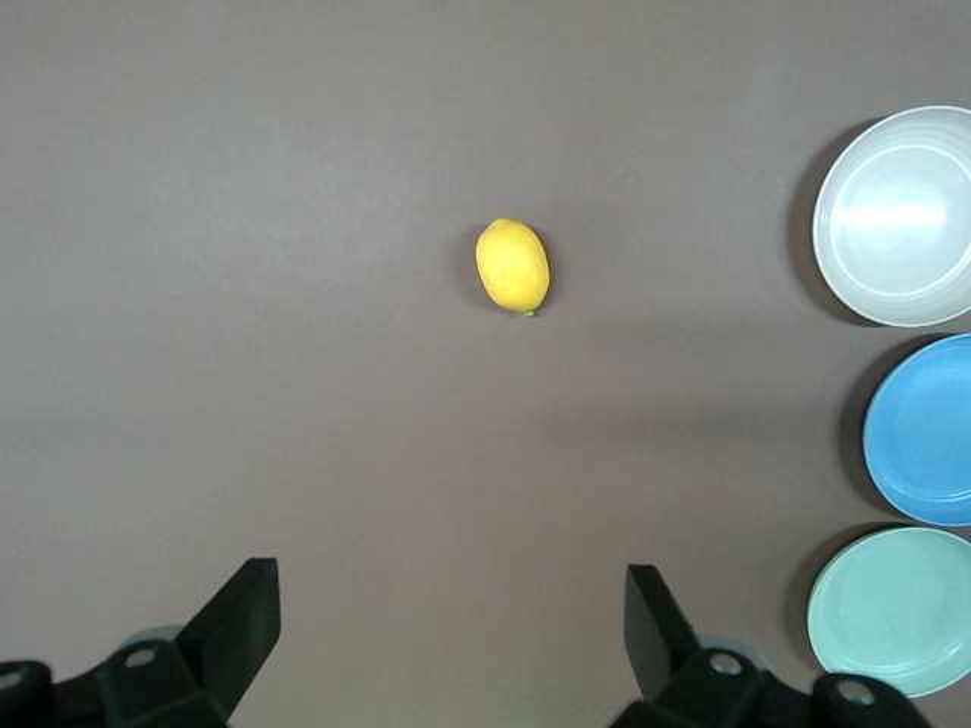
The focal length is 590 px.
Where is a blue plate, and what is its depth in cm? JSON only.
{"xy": [918, 417], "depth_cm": 58.7}
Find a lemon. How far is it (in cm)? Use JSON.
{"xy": [510, 257], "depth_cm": 51.2}
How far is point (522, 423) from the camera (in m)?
0.605
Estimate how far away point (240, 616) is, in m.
0.129
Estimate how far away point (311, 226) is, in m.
0.573
